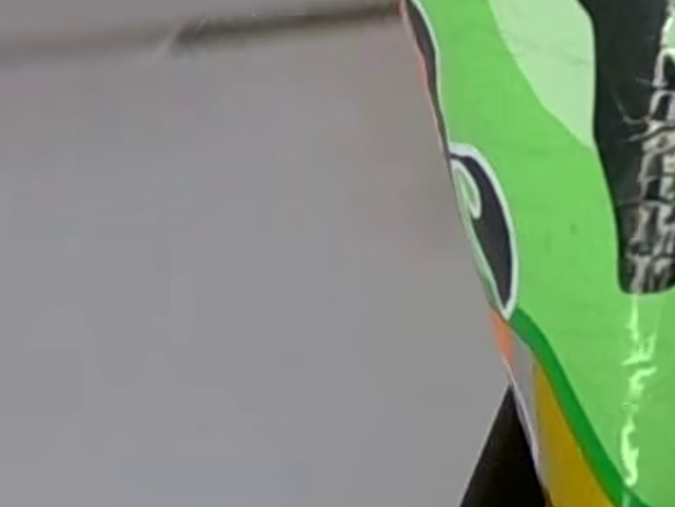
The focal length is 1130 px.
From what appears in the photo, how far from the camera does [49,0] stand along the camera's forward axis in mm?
233

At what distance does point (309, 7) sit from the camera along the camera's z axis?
241mm

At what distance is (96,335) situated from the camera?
0.301 metres

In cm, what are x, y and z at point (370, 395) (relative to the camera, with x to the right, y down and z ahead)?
(1.1, 4.2, 34.5)

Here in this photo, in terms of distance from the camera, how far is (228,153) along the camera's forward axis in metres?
0.266

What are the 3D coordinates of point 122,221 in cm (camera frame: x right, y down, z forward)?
(-4.5, -0.7, 27.5)

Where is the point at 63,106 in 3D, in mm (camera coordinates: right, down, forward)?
(-52, -29, 250)

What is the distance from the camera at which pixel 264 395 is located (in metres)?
0.333

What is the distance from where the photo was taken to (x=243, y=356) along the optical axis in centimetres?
31.9

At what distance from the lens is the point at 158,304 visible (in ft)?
0.974

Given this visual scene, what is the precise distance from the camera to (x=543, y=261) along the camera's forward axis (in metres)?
0.068

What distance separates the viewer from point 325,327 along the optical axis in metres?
0.318
